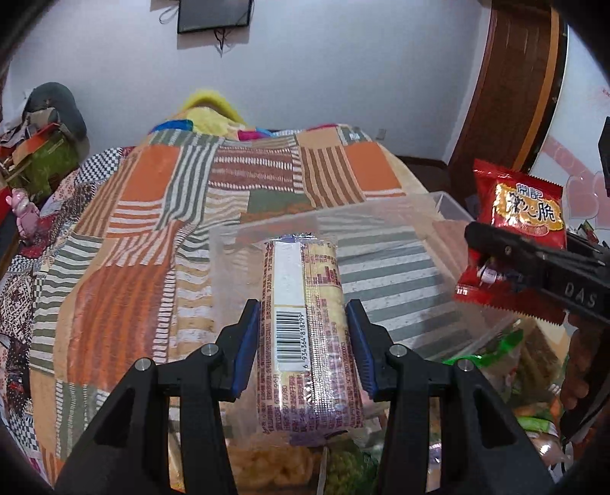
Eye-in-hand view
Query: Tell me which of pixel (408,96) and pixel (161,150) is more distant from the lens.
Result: pixel (408,96)
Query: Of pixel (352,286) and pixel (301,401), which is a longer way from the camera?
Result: pixel (352,286)
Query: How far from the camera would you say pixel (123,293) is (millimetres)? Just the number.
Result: 222
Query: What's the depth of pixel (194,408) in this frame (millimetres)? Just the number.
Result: 48
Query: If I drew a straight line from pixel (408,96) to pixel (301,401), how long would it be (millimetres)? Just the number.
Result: 1956
